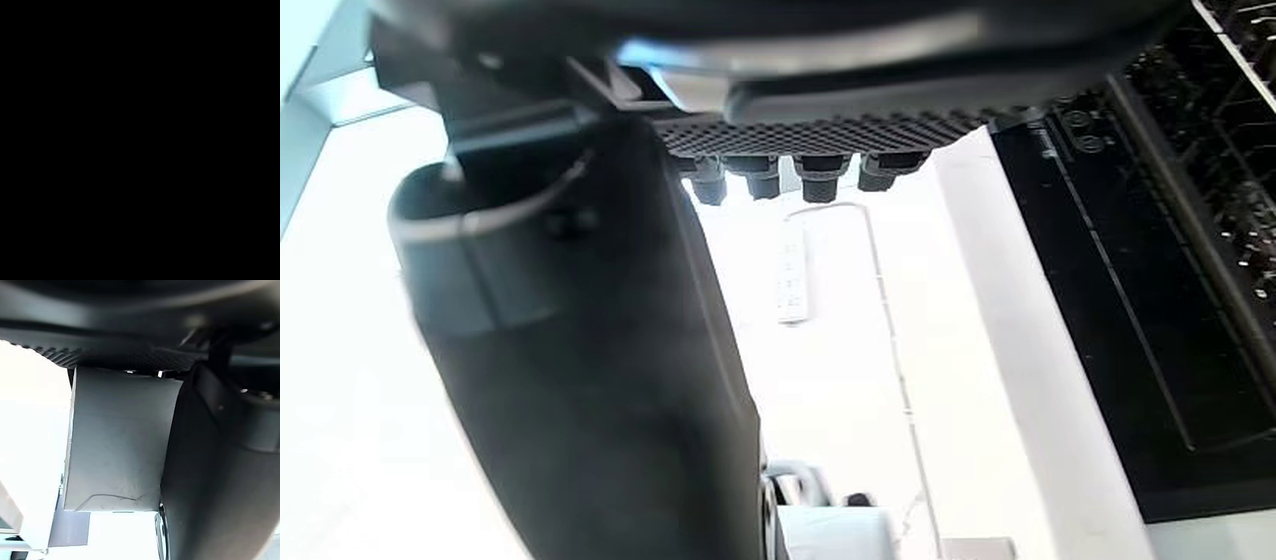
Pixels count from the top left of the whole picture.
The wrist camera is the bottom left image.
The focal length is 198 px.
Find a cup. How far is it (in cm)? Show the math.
Location: (119, 440)
Edges: (114, 510), (128, 375)
Apparent size = √((128 − 114)² + (510 − 375)²) = 136 px
Real size ≈ 6.0 cm
Distance from the camera = focal length × real size ÷ apparent size = 198 × 6.0 ÷ 136 = 8.7 cm
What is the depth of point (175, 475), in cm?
6.8
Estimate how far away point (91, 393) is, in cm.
8.3
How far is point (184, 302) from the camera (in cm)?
4.1
